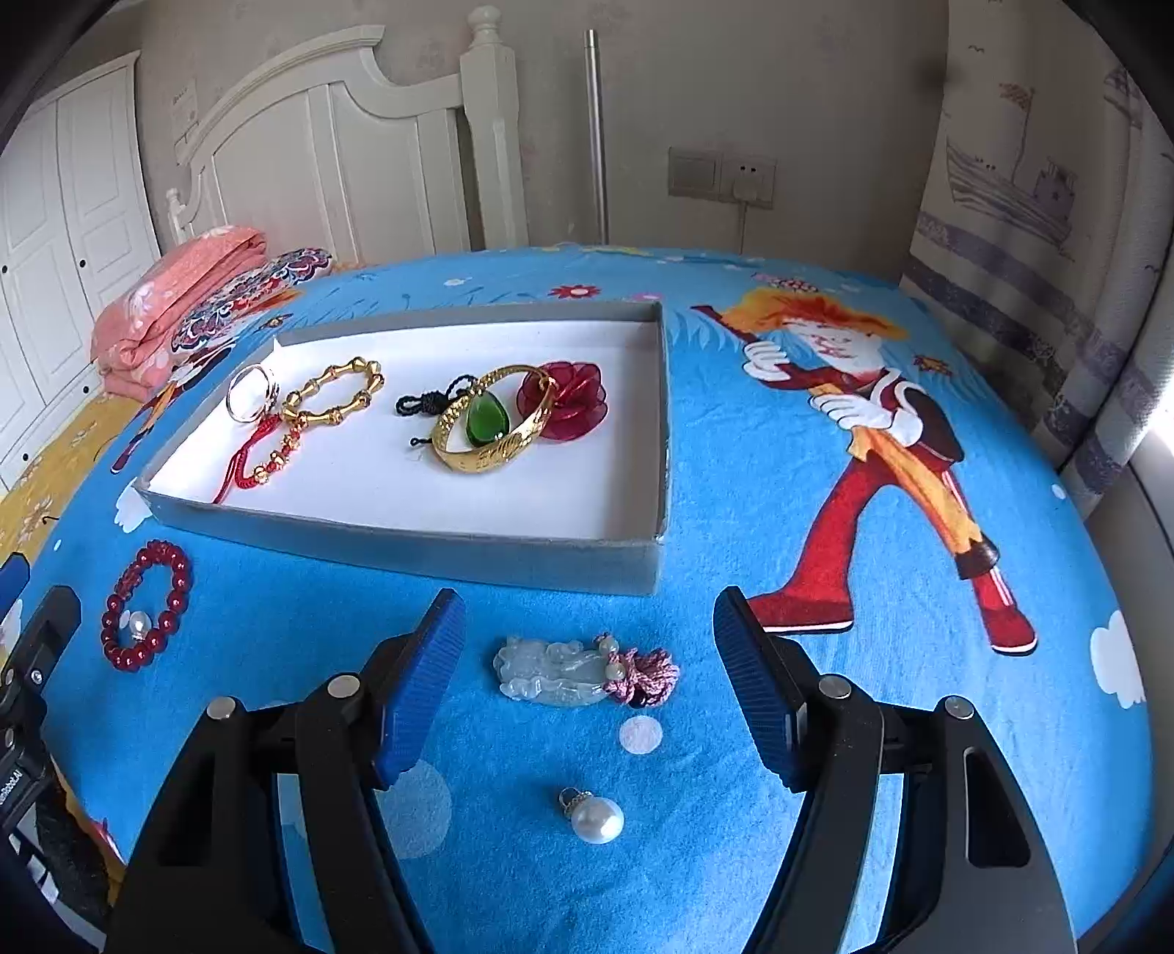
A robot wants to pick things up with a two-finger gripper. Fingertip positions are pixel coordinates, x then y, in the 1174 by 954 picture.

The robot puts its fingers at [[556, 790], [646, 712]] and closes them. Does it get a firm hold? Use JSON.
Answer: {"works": false, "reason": "slips"}

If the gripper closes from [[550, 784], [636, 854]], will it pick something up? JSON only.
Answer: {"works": true}

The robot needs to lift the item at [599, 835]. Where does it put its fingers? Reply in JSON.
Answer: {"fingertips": [[547, 857], [641, 777]]}

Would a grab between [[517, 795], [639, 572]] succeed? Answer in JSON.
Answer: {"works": false, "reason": "blocked"}

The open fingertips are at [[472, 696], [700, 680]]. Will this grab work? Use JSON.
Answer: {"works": true}

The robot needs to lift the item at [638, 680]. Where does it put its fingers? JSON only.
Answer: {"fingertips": [[452, 666], [723, 674]]}

